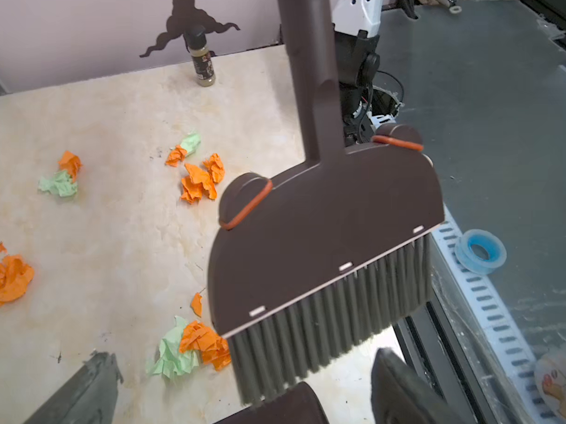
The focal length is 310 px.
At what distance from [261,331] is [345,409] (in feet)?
0.80

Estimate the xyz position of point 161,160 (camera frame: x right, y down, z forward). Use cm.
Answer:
(-21.9, -8.7, 52.9)

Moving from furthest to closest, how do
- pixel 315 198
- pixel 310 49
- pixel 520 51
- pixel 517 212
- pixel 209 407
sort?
pixel 520 51
pixel 517 212
pixel 209 407
pixel 315 198
pixel 310 49

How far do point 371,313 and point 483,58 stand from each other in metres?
0.66

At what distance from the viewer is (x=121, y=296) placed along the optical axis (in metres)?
0.41

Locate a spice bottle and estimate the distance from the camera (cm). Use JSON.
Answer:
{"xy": [203, 57], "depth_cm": 58.3}

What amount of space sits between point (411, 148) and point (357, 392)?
28.3 cm

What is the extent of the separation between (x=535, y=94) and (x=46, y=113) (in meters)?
0.94

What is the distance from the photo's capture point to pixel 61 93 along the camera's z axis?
24.75 inches

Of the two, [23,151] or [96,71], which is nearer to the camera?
[23,151]

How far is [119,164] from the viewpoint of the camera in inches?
20.62

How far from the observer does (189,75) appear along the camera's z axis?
0.65 meters

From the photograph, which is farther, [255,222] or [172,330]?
[172,330]

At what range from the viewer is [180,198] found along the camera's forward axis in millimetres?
478

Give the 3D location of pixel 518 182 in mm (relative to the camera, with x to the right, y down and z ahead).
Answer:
(335, -42, 503)

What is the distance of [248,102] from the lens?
1.985ft

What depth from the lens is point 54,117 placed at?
0.59m

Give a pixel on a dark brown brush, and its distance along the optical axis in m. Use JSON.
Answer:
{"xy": [319, 235], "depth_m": 0.164}

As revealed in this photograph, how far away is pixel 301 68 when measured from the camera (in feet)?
0.46
